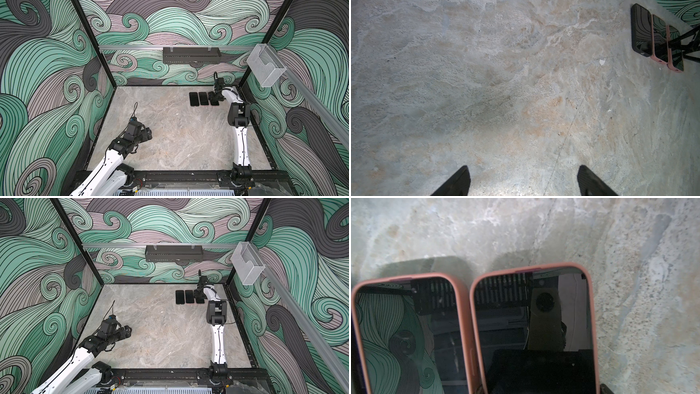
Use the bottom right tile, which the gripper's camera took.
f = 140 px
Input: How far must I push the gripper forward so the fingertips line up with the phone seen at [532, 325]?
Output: 0.9 centimeters
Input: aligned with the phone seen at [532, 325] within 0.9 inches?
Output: no
